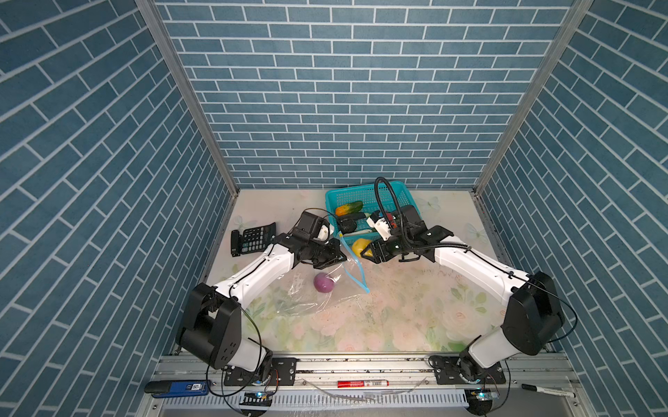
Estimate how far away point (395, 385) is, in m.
0.734
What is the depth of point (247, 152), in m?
1.106
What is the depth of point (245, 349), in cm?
55.8
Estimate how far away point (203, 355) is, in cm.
43.1
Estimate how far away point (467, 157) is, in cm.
113.4
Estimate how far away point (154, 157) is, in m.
0.750
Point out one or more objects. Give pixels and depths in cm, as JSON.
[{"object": "blue black handheld device", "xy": [201, 388], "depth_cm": 70.3}, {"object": "aluminium base rail", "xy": [537, 385], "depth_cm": 72.2}, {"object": "black desk calculator", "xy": [249, 235], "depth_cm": 104.8}]
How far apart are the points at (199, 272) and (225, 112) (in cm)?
62.3
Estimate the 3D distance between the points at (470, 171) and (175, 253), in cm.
123.6
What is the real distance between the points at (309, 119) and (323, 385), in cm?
89.6
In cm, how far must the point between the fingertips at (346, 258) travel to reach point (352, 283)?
7.9
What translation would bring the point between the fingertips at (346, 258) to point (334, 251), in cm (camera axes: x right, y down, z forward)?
-3.6, -3.9, -9.2
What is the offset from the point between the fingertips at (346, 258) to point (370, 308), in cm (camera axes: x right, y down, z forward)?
8.0, 17.8, 3.9
